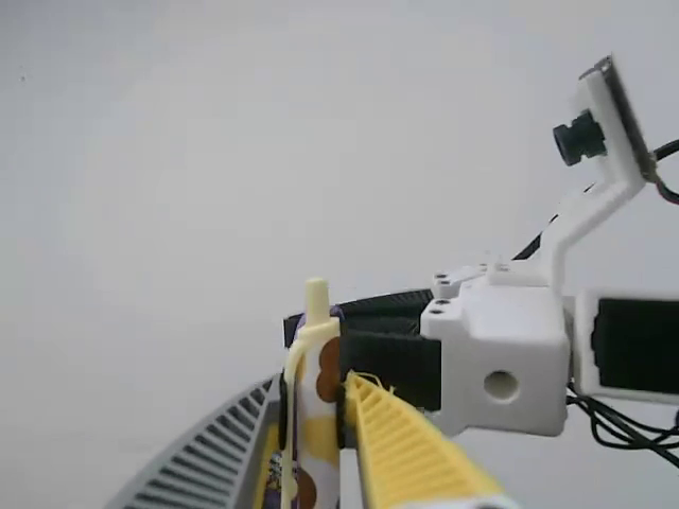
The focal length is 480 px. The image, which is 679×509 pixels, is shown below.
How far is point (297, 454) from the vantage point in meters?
0.12

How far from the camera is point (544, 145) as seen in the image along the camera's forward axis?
2.127ft

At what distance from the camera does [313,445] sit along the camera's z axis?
0.12 m

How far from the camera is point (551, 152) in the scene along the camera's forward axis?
646mm
